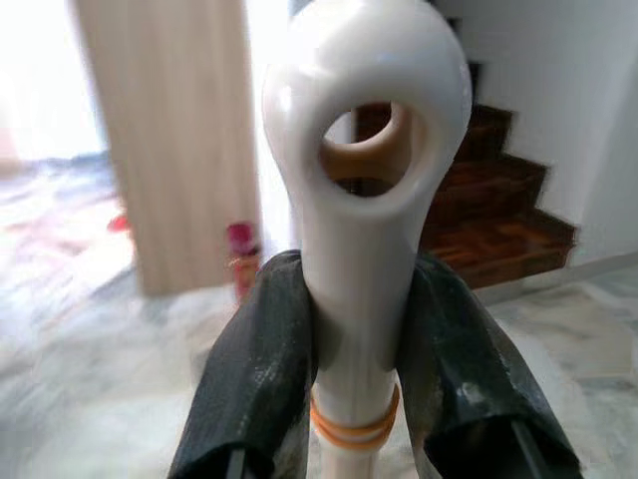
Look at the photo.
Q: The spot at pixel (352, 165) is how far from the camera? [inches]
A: about 2.8 in
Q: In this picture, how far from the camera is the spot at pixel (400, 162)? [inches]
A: about 2.7 in
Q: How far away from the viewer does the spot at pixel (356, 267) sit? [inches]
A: about 2.6 in
